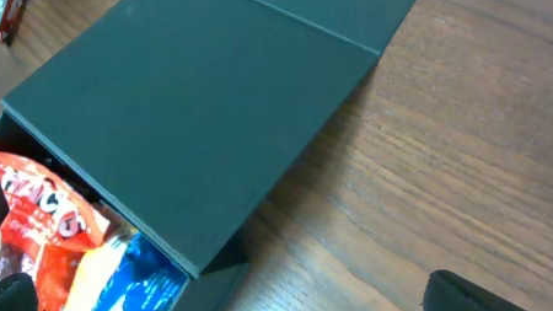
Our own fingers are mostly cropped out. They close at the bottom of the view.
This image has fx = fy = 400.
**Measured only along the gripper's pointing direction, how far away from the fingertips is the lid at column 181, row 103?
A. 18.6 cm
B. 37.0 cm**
A

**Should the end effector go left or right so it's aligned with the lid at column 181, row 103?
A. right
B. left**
B

